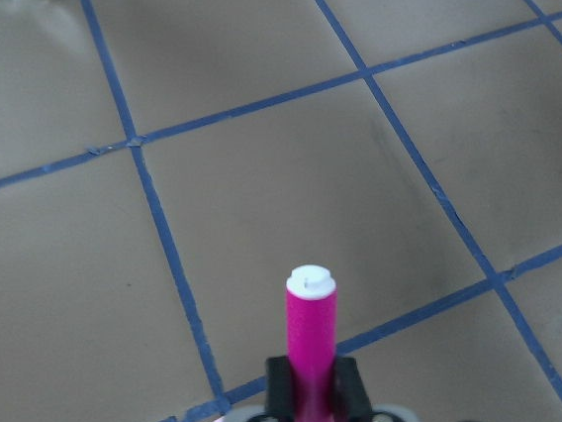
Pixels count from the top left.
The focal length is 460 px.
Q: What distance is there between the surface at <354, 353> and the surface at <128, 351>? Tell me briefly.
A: About 0.173 m, straight-line.
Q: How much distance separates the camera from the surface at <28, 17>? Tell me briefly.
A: About 0.477 m.
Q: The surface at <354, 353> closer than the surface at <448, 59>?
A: yes
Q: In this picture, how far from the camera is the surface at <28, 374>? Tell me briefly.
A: Approximately 0.332 m.
